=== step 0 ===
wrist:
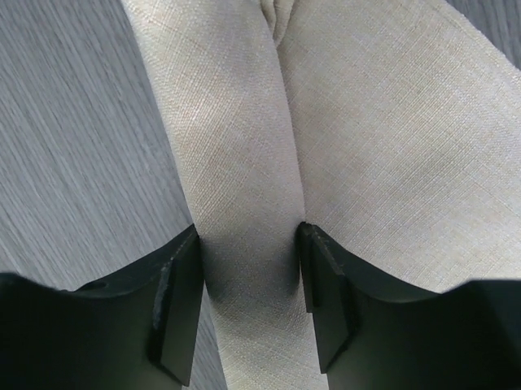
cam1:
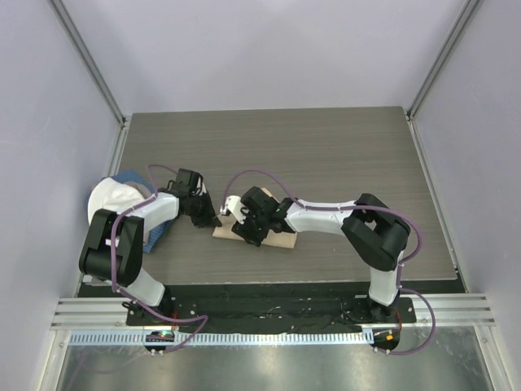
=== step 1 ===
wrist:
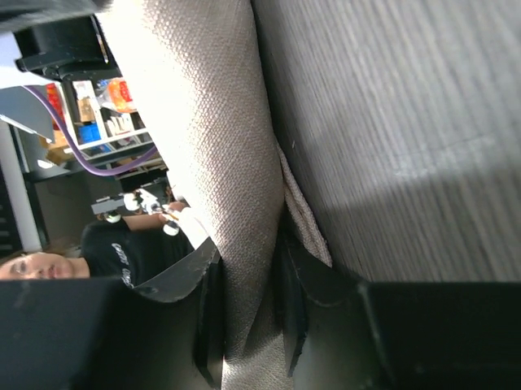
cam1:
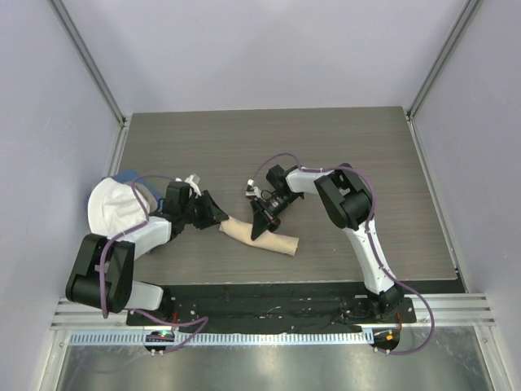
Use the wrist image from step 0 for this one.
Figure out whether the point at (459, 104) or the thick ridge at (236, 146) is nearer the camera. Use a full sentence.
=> When the thick ridge at (236, 146) and the point at (459, 104) are compared by distance to the camera, the closer is the thick ridge at (236, 146).
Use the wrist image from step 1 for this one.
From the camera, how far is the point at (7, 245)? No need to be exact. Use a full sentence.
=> The point at (7, 245) appears at a camera distance of 292 centimeters.
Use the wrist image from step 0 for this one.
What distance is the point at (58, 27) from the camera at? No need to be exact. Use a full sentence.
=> The distance from the camera to the point at (58, 27) comes out to 13 centimeters.
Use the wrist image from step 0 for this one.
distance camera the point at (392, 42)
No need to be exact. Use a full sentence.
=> The distance from the camera to the point at (392, 42) comes out to 13 centimeters.
